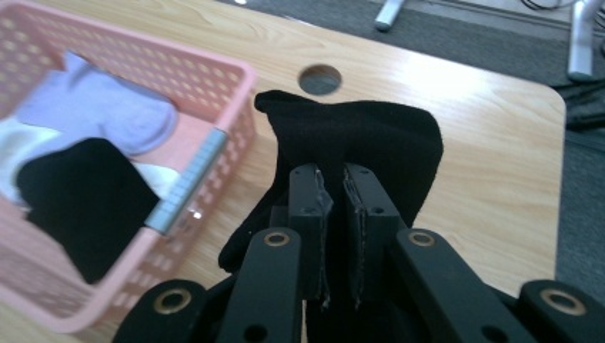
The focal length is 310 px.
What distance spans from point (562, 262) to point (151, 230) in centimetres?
106.2

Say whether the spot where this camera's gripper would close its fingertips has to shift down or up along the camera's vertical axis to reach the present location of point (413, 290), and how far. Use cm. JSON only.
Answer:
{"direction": "down", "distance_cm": 1.7}

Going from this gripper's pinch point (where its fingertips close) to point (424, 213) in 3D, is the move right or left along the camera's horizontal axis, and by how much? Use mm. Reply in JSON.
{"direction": "right", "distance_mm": 98}

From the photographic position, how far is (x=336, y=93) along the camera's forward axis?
0.341 meters

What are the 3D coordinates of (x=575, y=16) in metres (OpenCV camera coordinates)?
(1.129, -0.637, 1.275)

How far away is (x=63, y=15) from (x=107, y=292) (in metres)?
0.279

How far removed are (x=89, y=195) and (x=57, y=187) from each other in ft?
0.076

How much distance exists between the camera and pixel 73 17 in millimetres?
292

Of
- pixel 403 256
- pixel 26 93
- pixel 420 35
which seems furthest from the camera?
pixel 420 35

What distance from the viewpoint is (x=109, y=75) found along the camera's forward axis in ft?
1.124

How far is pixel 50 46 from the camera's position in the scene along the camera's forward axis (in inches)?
13.68

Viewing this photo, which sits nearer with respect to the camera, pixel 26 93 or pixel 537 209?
pixel 537 209

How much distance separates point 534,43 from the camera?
1.244 m

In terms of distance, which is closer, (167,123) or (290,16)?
(167,123)

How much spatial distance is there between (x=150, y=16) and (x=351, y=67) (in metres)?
0.289

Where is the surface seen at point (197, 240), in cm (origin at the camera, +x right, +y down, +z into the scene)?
(-9.0, 6.0, 26.7)

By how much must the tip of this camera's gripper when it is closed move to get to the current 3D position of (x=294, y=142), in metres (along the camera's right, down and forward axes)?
(-0.012, -0.018, 0.009)

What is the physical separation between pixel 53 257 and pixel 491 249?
368 mm

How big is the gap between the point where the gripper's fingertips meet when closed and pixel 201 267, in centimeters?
18.5

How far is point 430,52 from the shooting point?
124.5 cm

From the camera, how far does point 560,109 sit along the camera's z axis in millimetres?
317

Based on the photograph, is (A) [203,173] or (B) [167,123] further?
(B) [167,123]

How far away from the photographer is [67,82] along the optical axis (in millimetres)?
343

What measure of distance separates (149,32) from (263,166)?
0.265m

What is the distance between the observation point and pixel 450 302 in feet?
0.168

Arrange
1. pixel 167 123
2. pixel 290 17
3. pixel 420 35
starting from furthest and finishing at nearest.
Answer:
pixel 290 17
pixel 420 35
pixel 167 123

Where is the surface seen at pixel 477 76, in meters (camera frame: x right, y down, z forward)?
(0.195, -0.105, 0.343)
